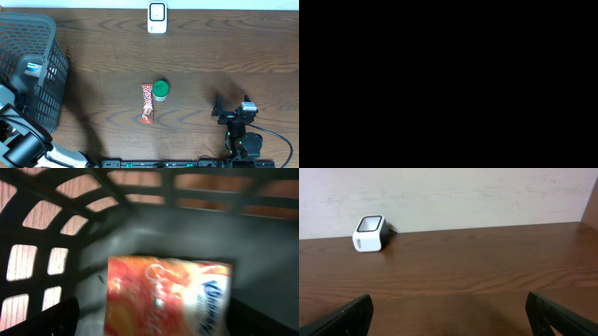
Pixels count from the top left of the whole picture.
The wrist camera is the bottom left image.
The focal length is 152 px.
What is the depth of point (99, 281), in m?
0.130
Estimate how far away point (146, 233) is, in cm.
12.0
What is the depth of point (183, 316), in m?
0.087
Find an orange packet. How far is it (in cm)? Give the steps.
Location: (163, 294)
Opposite edges: (107, 295), (228, 301)
Span in the image = √((228 − 107)² + (301 − 295)²) = 121 px
True span ≈ 7.2 cm
Distance = focal length × true span / span in the image = 152 × 7.2 / 121 = 9.0 cm
